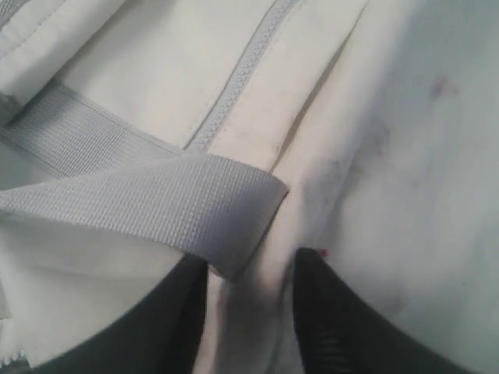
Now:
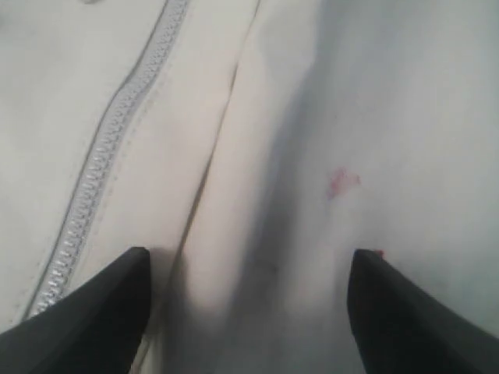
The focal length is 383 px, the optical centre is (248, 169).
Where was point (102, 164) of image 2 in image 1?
[258, 51]
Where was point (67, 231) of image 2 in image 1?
[230, 90]
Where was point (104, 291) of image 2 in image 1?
on the gripper
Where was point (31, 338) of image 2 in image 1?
on the gripper
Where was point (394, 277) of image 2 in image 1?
on the gripper
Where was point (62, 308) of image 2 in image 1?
on the gripper
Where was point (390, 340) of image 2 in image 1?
on the gripper
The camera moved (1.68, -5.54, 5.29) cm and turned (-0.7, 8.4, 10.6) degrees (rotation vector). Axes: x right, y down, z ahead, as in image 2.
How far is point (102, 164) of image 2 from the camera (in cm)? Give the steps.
Same point in image 1: (258, 51)
Lens distortion: small
Without the rotation = (258, 51) rotated by (0.7, -8.4, -10.6) degrees = (179, 50)
Shift in y = 50 - 164 = -114 px
Pixels from centre = 50 - 169 = -119 px
Depth = (focal length * move down - pixels from centre * move ahead) / shift = (383 * (-5.54) - (-119) * 5.29) / (-114) = (-2121.82 - (-629.51)) / (-114) = -1492.31 / (-114) = 13.1 cm
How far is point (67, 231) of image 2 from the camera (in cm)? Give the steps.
Same point in image 1: (230, 90)
Lens distortion: small
Without the rotation = (230, 90) rotated by (0.7, -8.4, -10.6) degrees = (158, 93)
Shift in y = 93 - 231 = -138 px
Pixels from centre = 93 - 169 = -76 px
Depth = (focal length * move down - pixels from centre * move ahead) / shift = (383 * (-5.54) - (-76) * 5.29) / (-138) = (-2121.82 - (-402.04)) / (-138) = -1719.78 / (-138) = 12.5 cm
